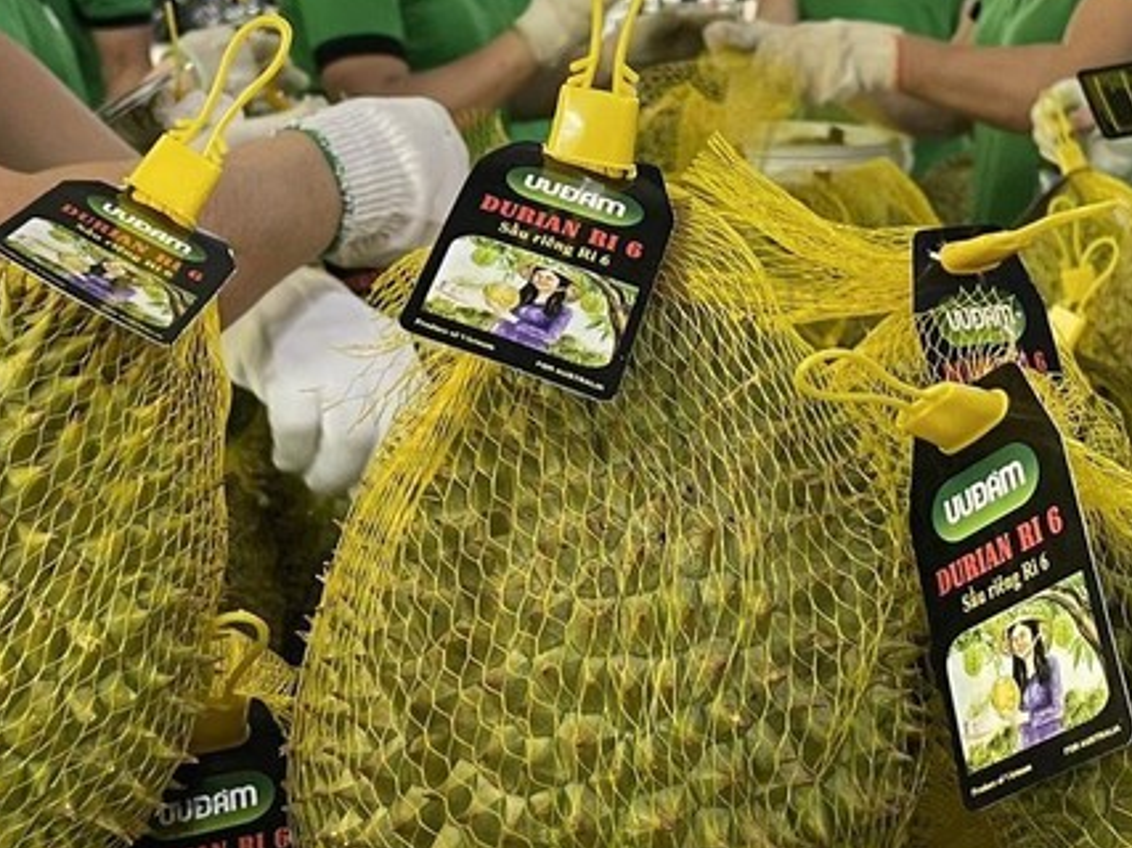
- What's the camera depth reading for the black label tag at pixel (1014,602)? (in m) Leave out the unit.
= 0.695
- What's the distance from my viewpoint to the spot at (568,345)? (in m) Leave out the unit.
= 0.702
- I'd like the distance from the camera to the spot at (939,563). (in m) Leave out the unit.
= 0.723
